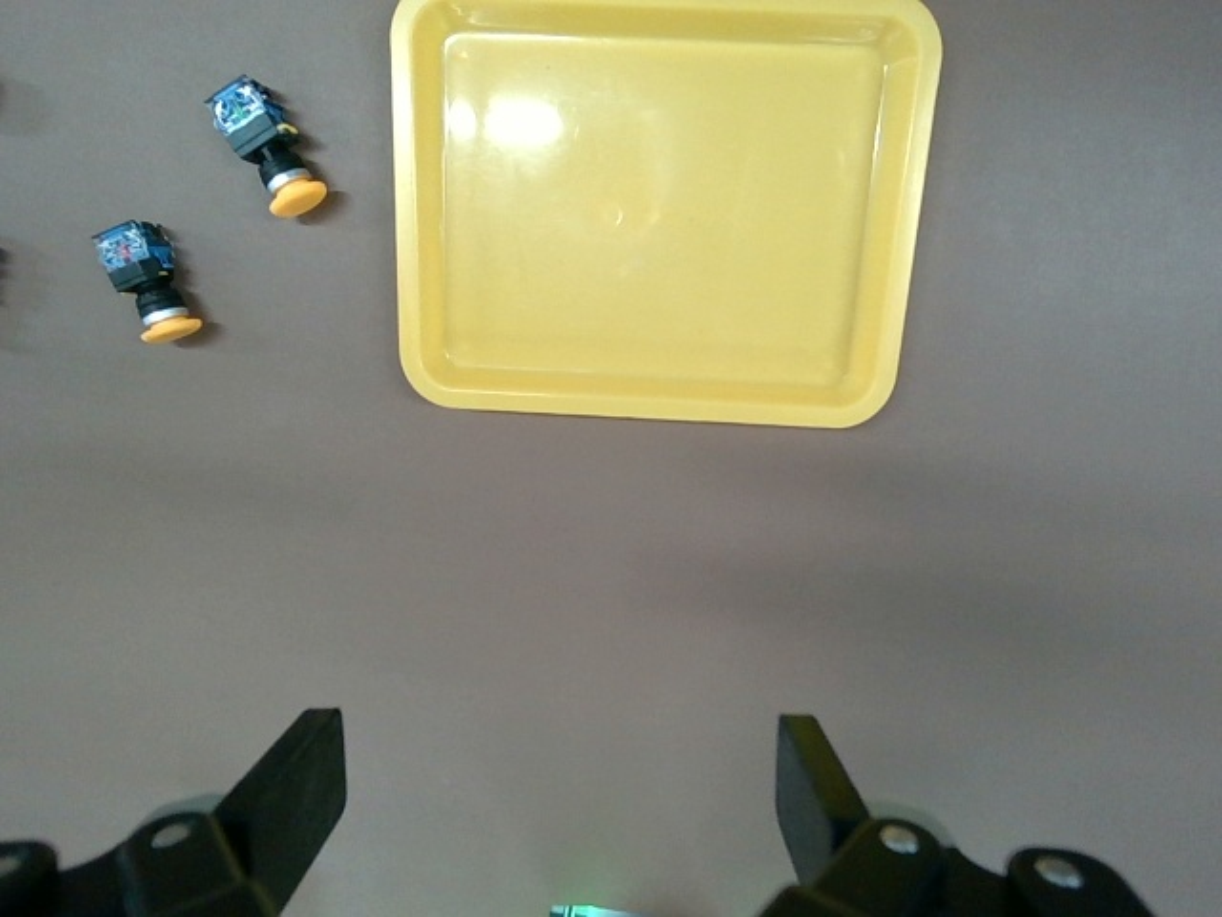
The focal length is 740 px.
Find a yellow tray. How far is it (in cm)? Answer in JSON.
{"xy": [669, 392], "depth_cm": 51.9}
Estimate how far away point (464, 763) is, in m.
0.61
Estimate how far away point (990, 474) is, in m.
0.53
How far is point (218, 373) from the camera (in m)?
0.54
